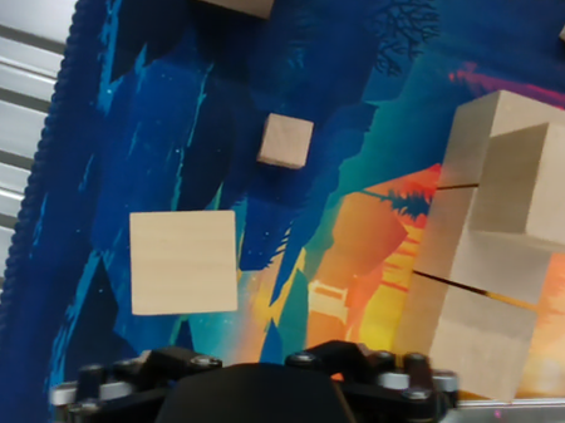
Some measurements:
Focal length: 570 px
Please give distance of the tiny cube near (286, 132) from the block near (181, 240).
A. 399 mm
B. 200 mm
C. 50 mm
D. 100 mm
D. 100 mm
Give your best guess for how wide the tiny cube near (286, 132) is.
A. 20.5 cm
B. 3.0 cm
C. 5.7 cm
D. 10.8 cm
B. 3.0 cm
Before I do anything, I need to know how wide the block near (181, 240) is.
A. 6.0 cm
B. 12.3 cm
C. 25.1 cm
A. 6.0 cm
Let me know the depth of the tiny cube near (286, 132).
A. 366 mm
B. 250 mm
A. 366 mm
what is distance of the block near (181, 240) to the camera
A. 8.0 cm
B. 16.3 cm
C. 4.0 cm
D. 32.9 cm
D. 32.9 cm
